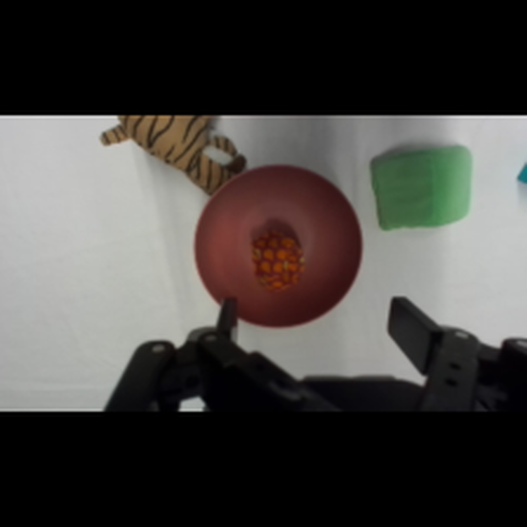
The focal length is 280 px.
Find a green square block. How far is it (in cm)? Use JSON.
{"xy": [422, 184], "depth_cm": 28.5}
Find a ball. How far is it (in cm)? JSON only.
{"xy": [276, 257], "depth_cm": 31.0}
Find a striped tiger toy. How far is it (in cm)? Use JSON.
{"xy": [175, 144], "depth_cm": 26.3}
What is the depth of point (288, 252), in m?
0.311
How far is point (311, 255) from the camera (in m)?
0.349
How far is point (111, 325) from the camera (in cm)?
39.0
